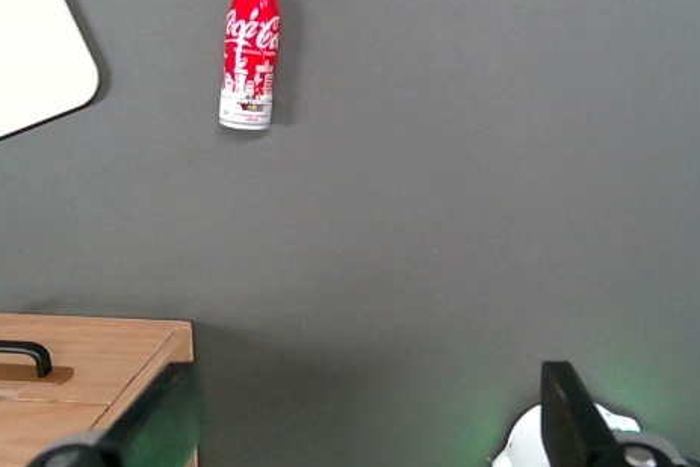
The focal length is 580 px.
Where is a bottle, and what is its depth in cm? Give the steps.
Pixel: (250, 21)
Edges: (225, 31), (279, 36)
Size in the image = sqrt((279 - 225)^2 + (36 - 31)^2) = 54 px
Physical size: about 5.4 cm
Depth = focal length * physical size / size in the image = 580 * 5.4 / 54 = 58.0 cm
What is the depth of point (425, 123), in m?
0.641
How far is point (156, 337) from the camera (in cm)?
64.2
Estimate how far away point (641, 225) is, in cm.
66.3
